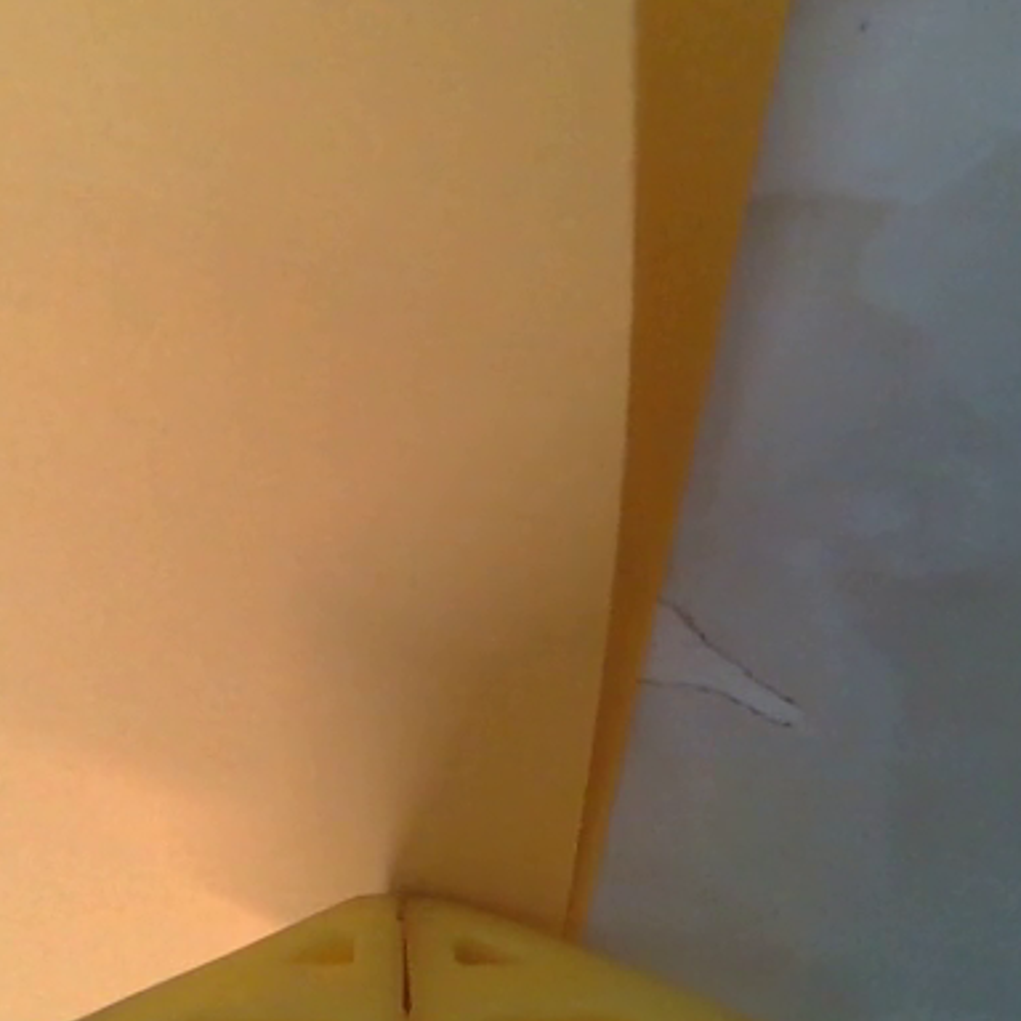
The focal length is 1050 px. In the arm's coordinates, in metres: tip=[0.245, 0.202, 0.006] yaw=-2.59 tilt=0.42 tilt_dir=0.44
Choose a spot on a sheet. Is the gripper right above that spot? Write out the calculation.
Sheet: at (158, 440)
Where the gripper would land: (403, 951)
Offset right in the image ≈ -0.018 m
Offset up in the image ≈ 0.047 m
Image right, in the arm's axes = (cos(yaw), sin(yaw)) = (cos(-2.59), sin(-2.59)) = (-0.852, -0.524)
Image up, in the arm's axes = (-sin(yaw), cos(yaw)) = (0.524, -0.852)
Move = offset right * image right + offset up * image up = -0.018 * (-0.852, -0.524) + 0.047 * (0.524, -0.852) = (0.040, -0.031) m
Target = tip + move = (0.245, 0.202) + (0.040, -0.031) = (0.285, 0.171) m
Length of the move = sqrt(0.040^2 + (-0.031)^2) = 0.051 m
Lined up (within 0.02 m)? 0.051 >= 0.02, so no
